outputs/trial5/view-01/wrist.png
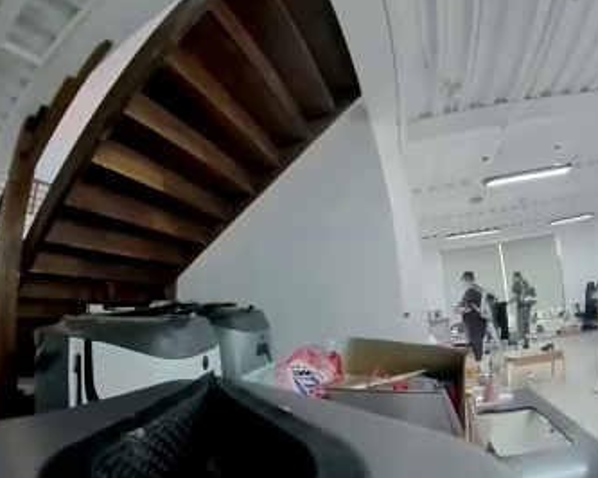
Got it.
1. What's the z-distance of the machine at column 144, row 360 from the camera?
67 centimetres from the camera.
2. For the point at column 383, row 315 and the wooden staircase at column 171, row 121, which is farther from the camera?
The farther one is the point at column 383, row 315.
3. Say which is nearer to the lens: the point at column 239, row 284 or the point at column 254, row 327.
Going with the point at column 254, row 327.
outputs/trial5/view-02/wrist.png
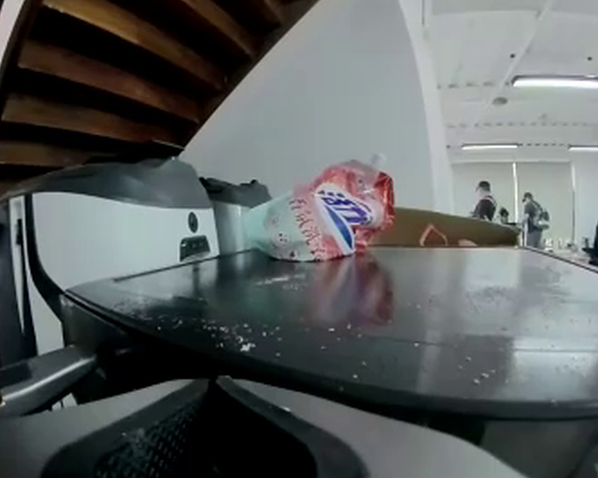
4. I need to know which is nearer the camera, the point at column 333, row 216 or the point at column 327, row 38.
The point at column 333, row 216 is nearer.
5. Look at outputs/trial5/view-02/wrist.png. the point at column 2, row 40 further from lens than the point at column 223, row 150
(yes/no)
No.
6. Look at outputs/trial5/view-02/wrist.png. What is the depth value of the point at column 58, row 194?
I'd say 41 centimetres.
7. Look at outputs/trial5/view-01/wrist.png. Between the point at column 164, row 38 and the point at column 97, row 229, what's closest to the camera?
It's the point at column 164, row 38.
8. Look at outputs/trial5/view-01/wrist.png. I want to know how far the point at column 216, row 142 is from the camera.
That's 162 centimetres.
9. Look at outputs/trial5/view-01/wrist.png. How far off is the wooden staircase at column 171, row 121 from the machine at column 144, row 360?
117 centimetres or so.
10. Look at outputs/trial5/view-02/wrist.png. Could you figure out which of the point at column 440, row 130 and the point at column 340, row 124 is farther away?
The more distant is the point at column 440, row 130.
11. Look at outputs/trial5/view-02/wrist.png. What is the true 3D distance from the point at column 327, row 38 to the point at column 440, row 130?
I'd say 108 centimetres.
